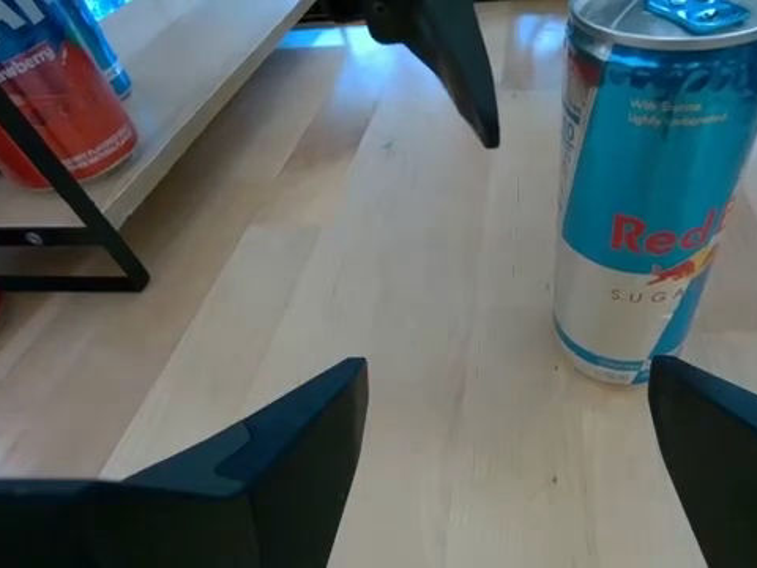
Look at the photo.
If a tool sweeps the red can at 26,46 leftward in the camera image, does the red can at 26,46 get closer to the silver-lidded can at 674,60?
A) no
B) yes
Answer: A)
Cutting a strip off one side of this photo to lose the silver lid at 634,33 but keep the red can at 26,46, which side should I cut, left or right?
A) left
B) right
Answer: B)
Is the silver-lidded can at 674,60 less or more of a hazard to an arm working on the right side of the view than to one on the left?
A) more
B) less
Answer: A)
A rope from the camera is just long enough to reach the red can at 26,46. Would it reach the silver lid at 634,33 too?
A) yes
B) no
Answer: A)
